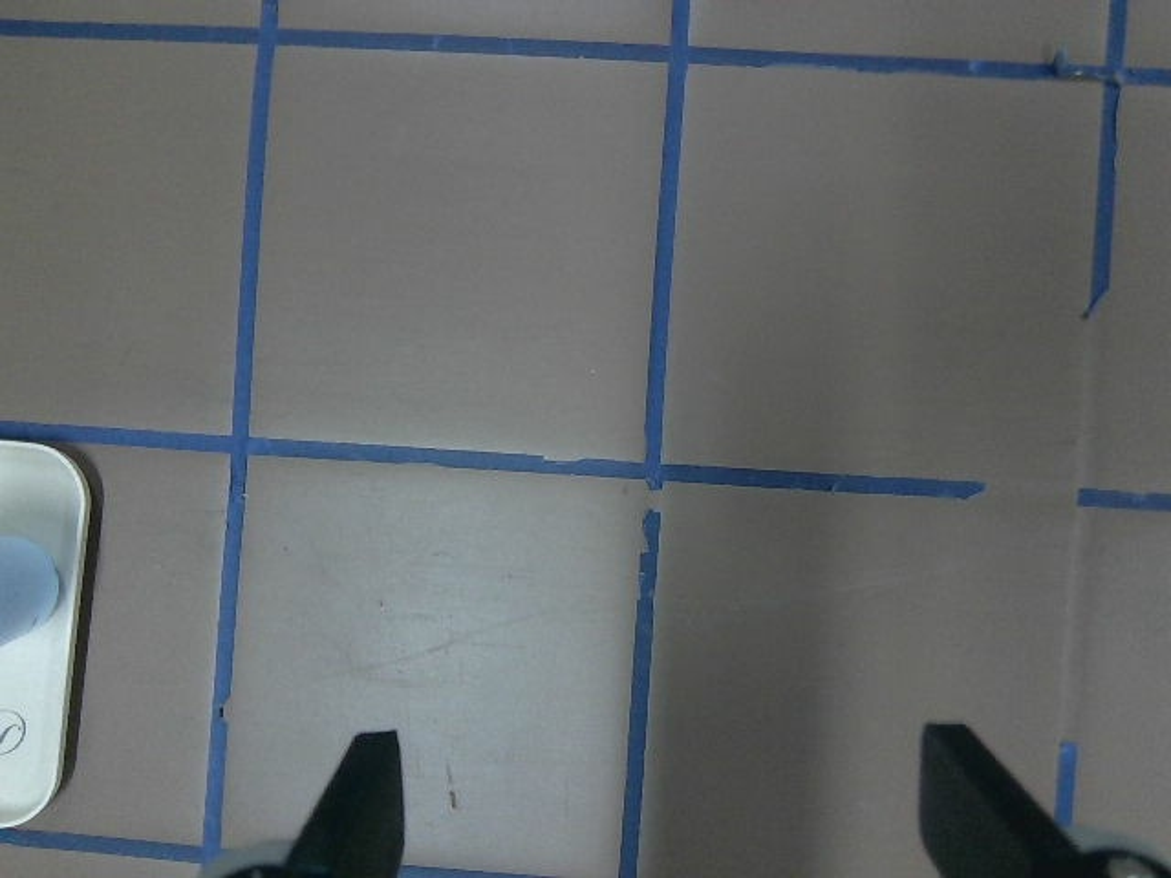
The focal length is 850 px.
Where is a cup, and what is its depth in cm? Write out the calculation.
Pixel: (30, 586)
Edges: (30, 540), (30, 630)
Size in the image = 630 - 540 = 90 px
True size ~ 5.1 cm
Distance from the camera = focal length * true size / size in the image = 850 * 5.1 / 90 = 48.2 cm
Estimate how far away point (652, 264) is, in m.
0.485
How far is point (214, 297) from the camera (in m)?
0.494
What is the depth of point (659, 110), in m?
0.485
